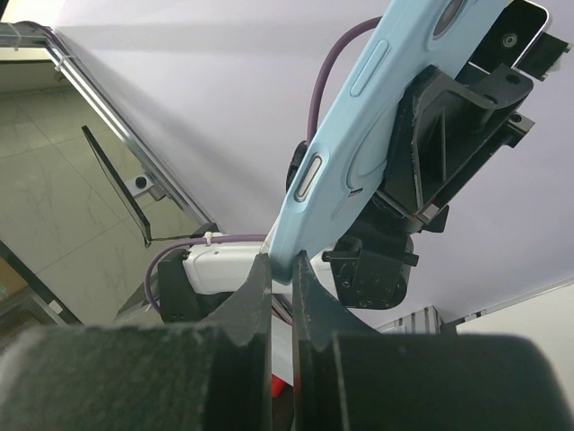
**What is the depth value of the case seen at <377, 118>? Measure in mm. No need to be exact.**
In this image, the depth of the case seen at <377, 118> is roughly 126 mm.

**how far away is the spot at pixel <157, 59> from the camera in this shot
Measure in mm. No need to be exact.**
As far as I can tell, the spot at pixel <157, 59> is 659 mm from the camera.

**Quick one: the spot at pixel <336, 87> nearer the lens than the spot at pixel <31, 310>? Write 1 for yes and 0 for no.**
1

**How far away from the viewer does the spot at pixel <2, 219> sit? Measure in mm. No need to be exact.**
The estimated depth of the spot at pixel <2, 219> from the camera is 2236 mm.

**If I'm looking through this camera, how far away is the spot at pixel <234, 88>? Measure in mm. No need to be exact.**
The range from the camera to the spot at pixel <234, 88> is 633 mm.

